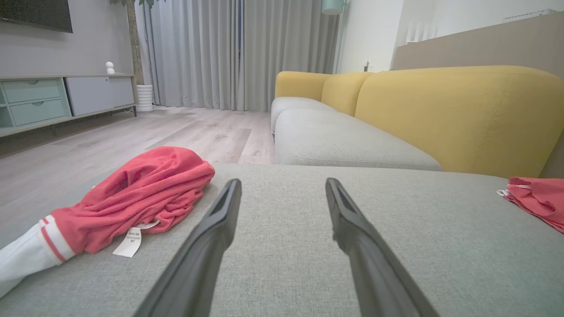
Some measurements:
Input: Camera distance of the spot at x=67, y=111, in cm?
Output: I'd estimate 168.8 cm.
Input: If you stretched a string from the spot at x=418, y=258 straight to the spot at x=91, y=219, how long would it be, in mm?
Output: My estimate is 375 mm.
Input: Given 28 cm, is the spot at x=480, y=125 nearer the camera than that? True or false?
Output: False.
